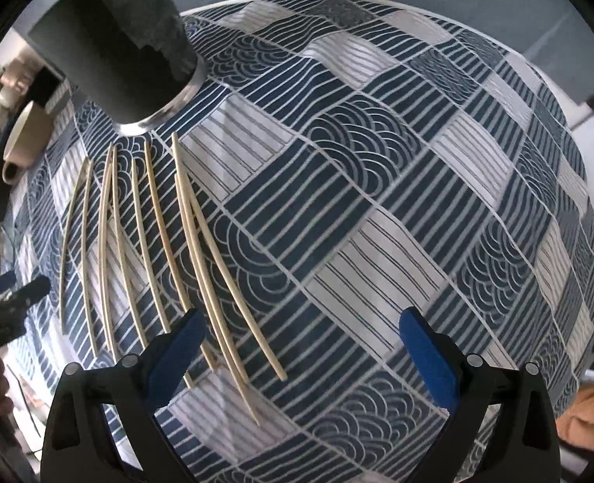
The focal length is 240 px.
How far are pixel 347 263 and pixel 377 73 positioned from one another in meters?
0.179

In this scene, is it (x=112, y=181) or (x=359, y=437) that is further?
(x=112, y=181)

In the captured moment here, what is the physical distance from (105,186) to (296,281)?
194mm

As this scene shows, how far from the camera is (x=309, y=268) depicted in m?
0.154

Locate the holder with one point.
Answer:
[119,49]

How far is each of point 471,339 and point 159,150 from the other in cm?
29.8

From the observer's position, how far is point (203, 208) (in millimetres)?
163

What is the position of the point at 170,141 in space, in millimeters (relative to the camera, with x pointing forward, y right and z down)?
(171, -107, -85)

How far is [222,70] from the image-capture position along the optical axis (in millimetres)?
183

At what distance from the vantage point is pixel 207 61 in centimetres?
18.4

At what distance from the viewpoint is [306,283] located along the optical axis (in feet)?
0.500

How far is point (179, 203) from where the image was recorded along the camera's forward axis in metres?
0.162

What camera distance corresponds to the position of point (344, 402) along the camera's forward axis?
138 mm

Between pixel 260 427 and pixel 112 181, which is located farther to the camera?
pixel 112 181

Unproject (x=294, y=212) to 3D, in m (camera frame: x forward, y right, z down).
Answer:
(0.159, -0.001, -0.019)

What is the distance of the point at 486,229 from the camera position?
151mm

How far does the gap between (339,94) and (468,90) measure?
158 mm
